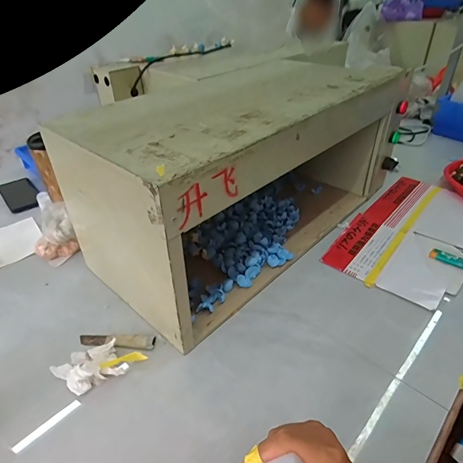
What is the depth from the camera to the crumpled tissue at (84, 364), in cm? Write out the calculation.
Edges: (50, 371), (115, 339)
Physical size parallel to the image plane ≈ 10.0 cm
Apparent size = √((115 − 50)² + (371 − 339)²) = 72 px
Focal length ≈ 350 px
Depth = focal length × physical size ÷ apparent size = 350 × 10.0 ÷ 72 = 48.6 cm
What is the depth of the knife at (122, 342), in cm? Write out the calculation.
Edges: (80, 338), (155, 343)
Physical size parallel to the image plane ≈ 11.4 cm
Apparent size = √((155 − 80)² + (343 − 338)²) = 75 px
Depth = focal length × physical size ÷ apparent size = 350 × 11.4 ÷ 75 = 53.2 cm
